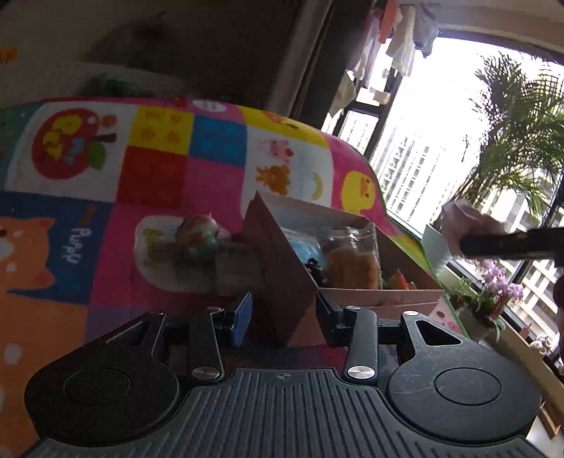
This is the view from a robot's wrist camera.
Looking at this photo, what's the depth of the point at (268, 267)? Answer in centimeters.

It's 26.7 cm away.

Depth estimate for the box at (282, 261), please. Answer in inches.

9.5 in, roughly.

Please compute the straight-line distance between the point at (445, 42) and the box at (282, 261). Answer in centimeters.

That's roughly 302.1 cm.

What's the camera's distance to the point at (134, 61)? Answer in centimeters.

Somewhere near 78.3 cm.

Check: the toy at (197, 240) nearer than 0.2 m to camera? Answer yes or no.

No.

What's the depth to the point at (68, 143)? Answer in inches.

Around 10.8 in.

